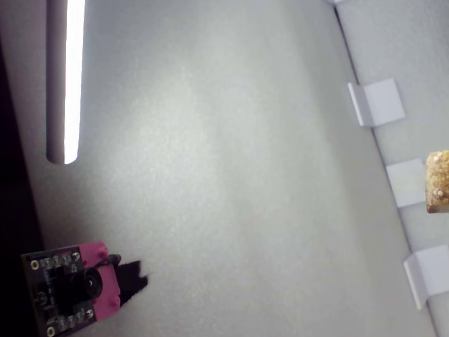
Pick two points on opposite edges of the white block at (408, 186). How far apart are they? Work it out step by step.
True size ≈ 7.5 cm
Edges: (403, 162), (413, 203)
Size in the image = √((413 − 403)² + (203 − 162)²) = 42 px
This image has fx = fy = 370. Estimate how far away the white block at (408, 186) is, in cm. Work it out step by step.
Distance from the camera = focal length × true size / size in the image = 370 × 7.5 / 42 = 66.1 cm
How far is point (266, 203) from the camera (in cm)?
48.0
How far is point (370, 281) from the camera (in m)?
0.57
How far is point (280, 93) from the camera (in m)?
0.54
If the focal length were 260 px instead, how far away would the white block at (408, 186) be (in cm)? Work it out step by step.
Distance from the camera = focal length × true size / size in the image = 260 × 7.5 / 42 = 46.4 cm
